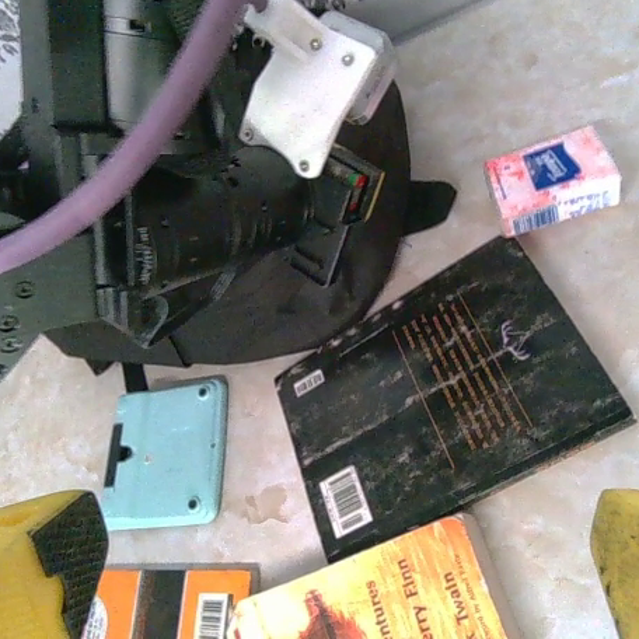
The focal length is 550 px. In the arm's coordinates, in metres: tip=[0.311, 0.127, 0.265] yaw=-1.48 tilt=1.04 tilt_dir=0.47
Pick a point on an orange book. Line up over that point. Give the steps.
Orange book: at (373, 597)
Spot straight below the gripper: (611, 566)
Offset right in the picture ≈ -0.128 m
Offset up in the picture ≈ -0.013 m
Picture right, in the arm's axes = (cos(yaw), sin(yaw)) = (cos(-1.48), sin(-1.48)) = (0.091, -0.996)
Picture up, in the arm's axes = (-sin(yaw), cos(yaw)) = (0.996, 0.091)
Move = offset right × picture right + offset up × picture up = -0.128 × (0.091, -0.996) + (-0.013) × (0.996, 0.091) = (-0.025, 0.126) m
Target = tip + move = (0.311, 0.127) + (-0.025, 0.126) = (0.286, 0.253) m
Distance to move = √((-0.025)² + 0.126²) = 0.128 m
Lined up before the move (within 0.02 m)? 0.128 ≥ 0.02, so no
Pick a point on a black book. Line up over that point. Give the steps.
Black book: at (457, 401)
Spot straight below the gripper: (611, 566)
Offset right in the picture ≈ -0.068 m
Offset up in the picture ≈ 0.096 m
Picture right, in the arm's axes = (cos(yaw), sin(yaw)) = (cos(-1.48), sin(-1.48)) = (0.091, -0.996)
Picture up, in the arm's axes = (-sin(yaw), cos(yaw)) = (0.996, 0.091)
Move = offset right × picture right + offset up × picture up = -0.068 × (0.091, -0.996) + 0.096 × (0.996, 0.091) = (0.089, 0.076) m
Target = tip + move = (0.311, 0.127) + (0.089, 0.076) = (0.400, 0.203) m
Distance to move = √(0.089² + 0.076²) = 0.117 m
Lined up before the move (within 0.02 m)? 0.117 ≥ 0.02, so no
